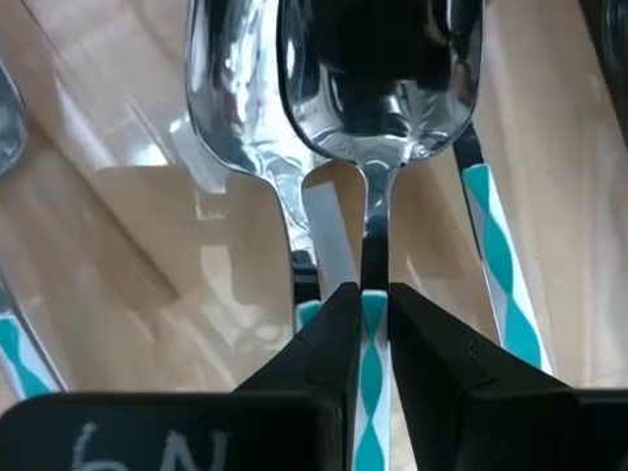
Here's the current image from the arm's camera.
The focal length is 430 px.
- Estimate how far from the lens the point at x=580, y=369 is.
- ~12.4 cm
- How far off is the point at x=580, y=369 from the point at x=521, y=208?
- ~5.6 cm
- Find the distance between the point at x=521, y=208 and the camera.
- ~11.0 cm
